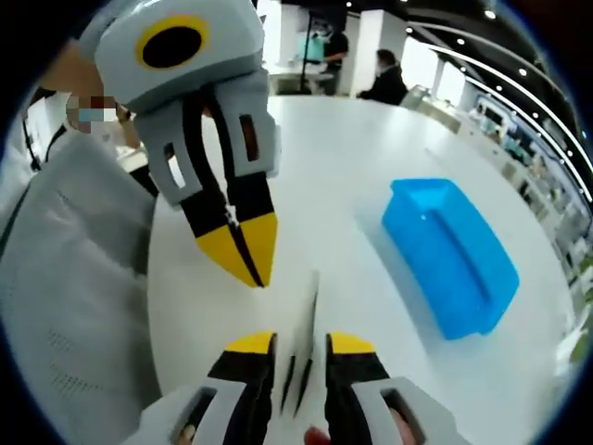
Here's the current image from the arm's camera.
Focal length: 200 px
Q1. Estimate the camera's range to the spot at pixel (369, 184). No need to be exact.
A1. about 26 centimetres

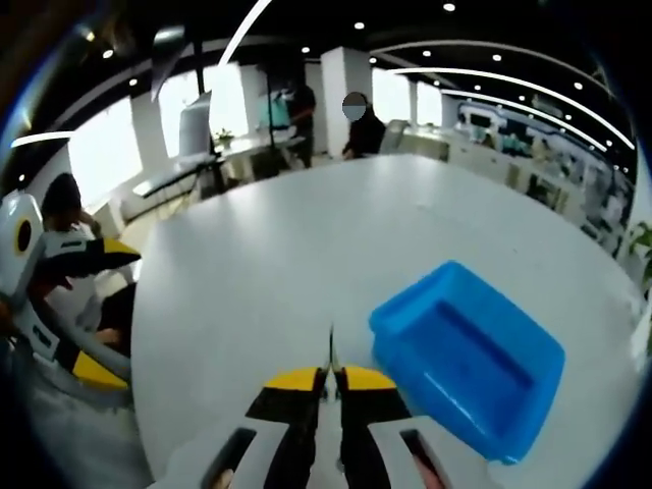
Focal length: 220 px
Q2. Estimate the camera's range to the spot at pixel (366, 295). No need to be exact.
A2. about 25 centimetres

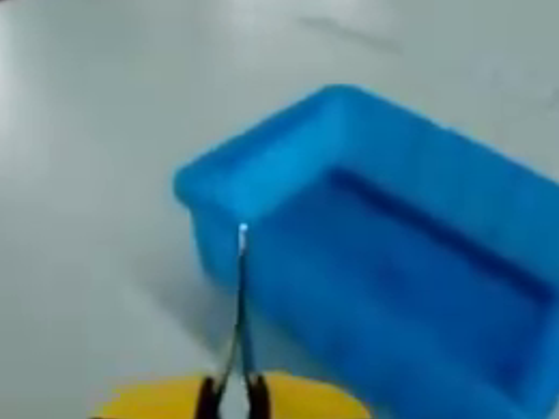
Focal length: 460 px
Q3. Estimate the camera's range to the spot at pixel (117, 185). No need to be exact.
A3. about 27 centimetres

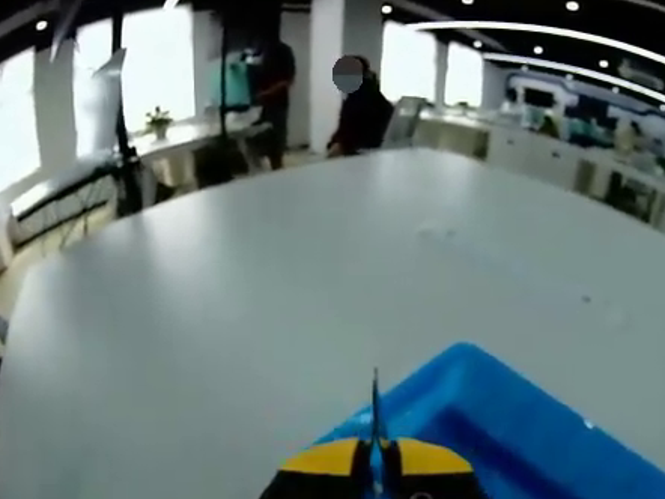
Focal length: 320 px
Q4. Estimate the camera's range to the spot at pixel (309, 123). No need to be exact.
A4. about 421 centimetres

